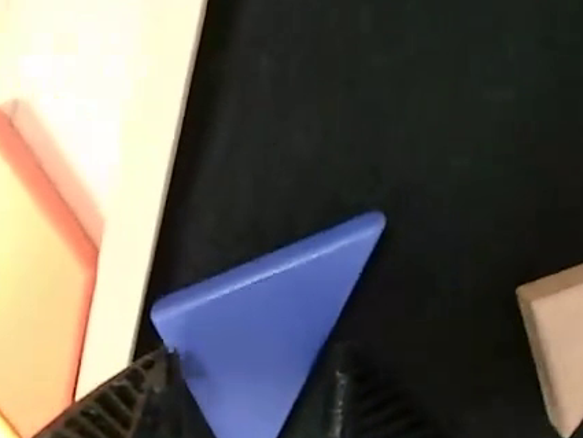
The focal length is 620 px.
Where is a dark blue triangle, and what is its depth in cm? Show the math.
Location: (248, 330)
Edge pixels: (191, 287), (318, 352)
Size in pixels = √((318 - 191)² + (352 - 287)²) = 143 px
True size ≈ 2.9 cm
Depth = focal length × true size / size in pixels = 620 × 2.9 / 143 = 12.6 cm
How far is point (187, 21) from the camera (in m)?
0.103
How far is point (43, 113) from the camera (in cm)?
11.5
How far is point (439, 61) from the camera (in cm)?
11.2
